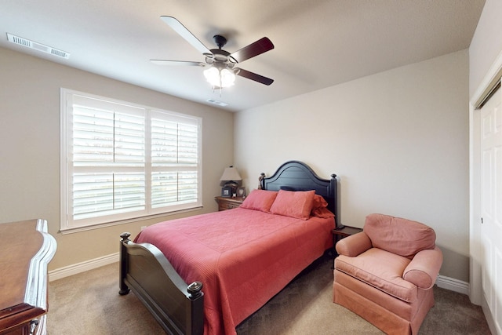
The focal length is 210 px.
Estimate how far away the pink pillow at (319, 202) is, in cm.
304.9
